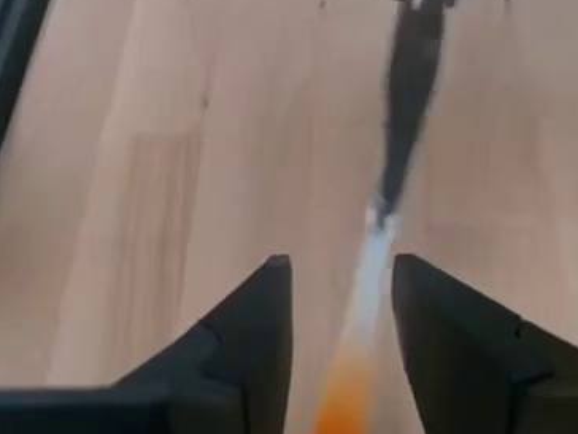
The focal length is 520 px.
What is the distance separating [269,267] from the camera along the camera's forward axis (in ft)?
0.32

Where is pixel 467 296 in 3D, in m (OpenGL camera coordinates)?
(0.029, -0.013, -0.084)

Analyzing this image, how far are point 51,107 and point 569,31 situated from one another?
9.45 inches

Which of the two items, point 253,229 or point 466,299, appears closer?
point 466,299

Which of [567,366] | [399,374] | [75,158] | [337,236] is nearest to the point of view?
[567,366]

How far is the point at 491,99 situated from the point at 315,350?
0.13 metres

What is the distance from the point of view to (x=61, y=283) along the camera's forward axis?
20.6 centimetres

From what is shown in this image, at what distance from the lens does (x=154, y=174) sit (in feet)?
0.72

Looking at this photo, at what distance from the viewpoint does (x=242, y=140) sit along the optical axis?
0.726ft

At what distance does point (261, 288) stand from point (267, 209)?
0.406 feet

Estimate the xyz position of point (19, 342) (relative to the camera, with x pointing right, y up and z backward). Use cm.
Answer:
(-10.2, -4.8, -19.9)

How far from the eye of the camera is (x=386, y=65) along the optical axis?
22.7 centimetres

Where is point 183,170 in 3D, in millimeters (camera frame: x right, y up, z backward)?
(-45, 20, -219)

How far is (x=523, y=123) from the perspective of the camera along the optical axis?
210mm

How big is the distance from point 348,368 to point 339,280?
3.2 cm

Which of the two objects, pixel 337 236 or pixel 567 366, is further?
pixel 337 236

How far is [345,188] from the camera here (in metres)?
0.21

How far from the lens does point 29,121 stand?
238 millimetres

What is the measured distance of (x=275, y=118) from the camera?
0.22 metres

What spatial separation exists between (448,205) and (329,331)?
6.7 cm

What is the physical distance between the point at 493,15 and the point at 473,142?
6.9 centimetres

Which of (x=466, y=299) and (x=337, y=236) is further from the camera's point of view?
(x=337, y=236)

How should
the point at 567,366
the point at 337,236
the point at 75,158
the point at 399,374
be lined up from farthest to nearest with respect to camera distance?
the point at 75,158 > the point at 337,236 > the point at 399,374 > the point at 567,366
